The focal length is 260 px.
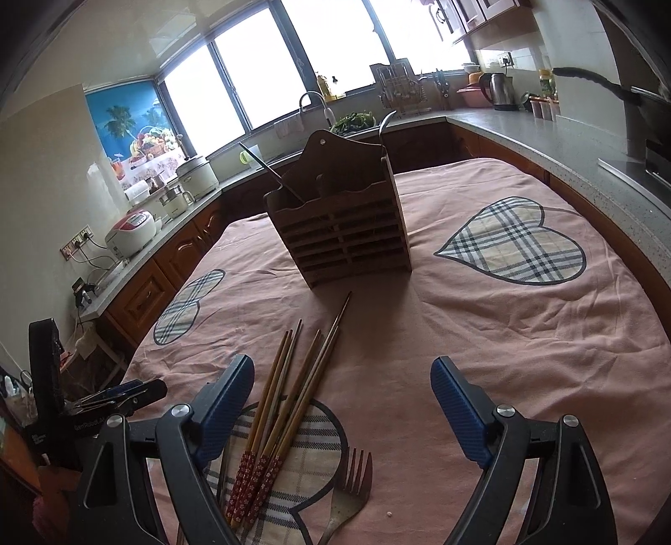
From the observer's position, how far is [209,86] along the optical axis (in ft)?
5.167

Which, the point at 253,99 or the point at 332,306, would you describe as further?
the point at 253,99

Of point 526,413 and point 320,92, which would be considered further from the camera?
point 320,92

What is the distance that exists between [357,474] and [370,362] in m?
0.102

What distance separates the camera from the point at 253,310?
1.157ft

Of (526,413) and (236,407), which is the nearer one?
(236,407)

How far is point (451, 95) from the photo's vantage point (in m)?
1.210

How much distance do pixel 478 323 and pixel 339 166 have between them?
0.236 metres

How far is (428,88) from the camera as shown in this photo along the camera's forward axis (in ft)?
3.965

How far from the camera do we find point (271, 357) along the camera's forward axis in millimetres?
275

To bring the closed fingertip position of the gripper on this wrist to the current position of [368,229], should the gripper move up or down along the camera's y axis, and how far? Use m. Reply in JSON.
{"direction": "up", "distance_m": 0.102}

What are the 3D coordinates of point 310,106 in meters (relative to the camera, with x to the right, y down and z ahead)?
(-0.223, -1.321, 1.534)

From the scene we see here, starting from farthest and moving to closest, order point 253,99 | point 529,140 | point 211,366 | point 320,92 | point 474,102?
point 253,99 > point 320,92 > point 474,102 > point 529,140 > point 211,366

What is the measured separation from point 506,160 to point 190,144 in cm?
261.1

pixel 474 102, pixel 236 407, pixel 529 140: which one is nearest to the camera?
pixel 236 407

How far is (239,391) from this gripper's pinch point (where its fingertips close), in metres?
0.055

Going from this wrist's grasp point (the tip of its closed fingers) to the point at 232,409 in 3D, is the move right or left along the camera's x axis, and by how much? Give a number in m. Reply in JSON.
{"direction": "left", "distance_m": 0.045}

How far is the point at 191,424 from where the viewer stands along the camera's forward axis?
0.066 meters

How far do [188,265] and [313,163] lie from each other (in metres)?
1.198

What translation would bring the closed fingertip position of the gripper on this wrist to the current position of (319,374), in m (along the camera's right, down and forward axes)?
(-0.021, 0.044, 0.103)

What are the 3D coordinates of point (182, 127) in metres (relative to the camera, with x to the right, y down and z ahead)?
(-1.553, -1.574, 1.810)

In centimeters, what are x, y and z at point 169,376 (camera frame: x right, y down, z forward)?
(-24.8, 12.8, 29.6)

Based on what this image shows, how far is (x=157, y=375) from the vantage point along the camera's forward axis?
31.2cm

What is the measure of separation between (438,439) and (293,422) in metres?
0.120

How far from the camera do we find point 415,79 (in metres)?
1.187

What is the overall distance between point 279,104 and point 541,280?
7.386 feet

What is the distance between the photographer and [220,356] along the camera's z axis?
0.299 m
